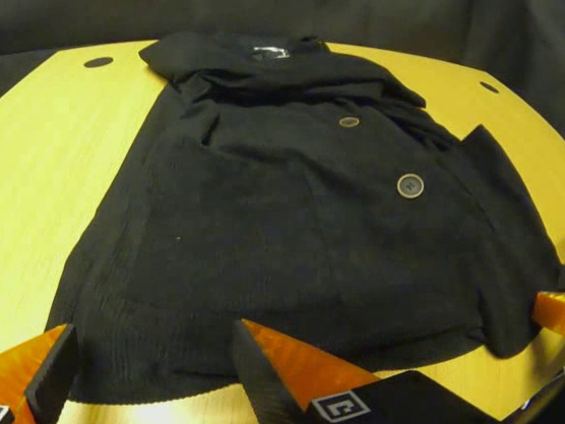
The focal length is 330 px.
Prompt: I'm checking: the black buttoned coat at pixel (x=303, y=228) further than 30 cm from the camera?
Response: no

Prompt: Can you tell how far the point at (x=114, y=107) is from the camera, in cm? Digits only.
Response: 29.3

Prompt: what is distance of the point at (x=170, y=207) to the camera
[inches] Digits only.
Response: 7.4

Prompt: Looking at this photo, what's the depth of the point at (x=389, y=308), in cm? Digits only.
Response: 16.1

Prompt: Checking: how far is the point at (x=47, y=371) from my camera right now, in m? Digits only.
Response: 0.076

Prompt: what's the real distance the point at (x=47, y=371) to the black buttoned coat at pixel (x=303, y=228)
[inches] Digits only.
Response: 6.1

